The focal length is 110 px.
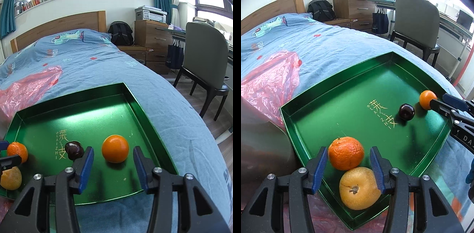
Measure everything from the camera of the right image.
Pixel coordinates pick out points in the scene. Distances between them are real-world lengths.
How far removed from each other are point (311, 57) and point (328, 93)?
18.4cm

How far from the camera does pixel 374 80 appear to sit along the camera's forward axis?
0.232m

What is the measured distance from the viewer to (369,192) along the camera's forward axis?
9.5 centimetres

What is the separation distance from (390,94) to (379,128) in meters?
0.081

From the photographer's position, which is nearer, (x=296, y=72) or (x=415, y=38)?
(x=296, y=72)

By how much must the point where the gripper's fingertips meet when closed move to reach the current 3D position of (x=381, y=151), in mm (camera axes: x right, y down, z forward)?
(48, 12, 31)

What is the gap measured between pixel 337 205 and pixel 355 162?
0.236 ft

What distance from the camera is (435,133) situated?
173 mm

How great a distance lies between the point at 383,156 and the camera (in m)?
0.155

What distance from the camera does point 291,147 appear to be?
126 millimetres

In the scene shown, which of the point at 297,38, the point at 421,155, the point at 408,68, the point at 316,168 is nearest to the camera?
the point at 316,168

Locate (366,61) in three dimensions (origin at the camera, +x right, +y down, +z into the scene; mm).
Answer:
(23, -123, 226)

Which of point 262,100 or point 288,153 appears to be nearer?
point 288,153

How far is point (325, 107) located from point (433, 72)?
1.063 ft

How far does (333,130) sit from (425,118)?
17.4 cm

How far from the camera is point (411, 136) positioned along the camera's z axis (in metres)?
0.171

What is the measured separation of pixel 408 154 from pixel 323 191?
0.450 feet

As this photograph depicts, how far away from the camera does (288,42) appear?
430mm

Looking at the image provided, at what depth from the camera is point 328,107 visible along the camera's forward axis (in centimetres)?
19.6

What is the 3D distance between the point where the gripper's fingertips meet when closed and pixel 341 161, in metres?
0.018

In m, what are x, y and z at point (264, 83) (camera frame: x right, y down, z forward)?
(-0.269, -0.103, 0.226)

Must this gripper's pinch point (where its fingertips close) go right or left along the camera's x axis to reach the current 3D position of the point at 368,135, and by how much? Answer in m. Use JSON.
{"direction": "right", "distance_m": 0.029}

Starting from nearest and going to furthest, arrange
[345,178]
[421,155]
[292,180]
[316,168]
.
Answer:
1. [292,180]
2. [316,168]
3. [345,178]
4. [421,155]

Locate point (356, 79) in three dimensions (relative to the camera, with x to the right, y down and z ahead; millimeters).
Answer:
(-1, -82, 232)

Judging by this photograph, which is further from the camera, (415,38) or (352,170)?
(415,38)

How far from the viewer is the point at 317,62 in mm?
265

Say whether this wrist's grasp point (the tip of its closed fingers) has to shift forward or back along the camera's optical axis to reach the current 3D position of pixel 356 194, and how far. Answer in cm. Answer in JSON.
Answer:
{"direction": "back", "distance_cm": 3.3}
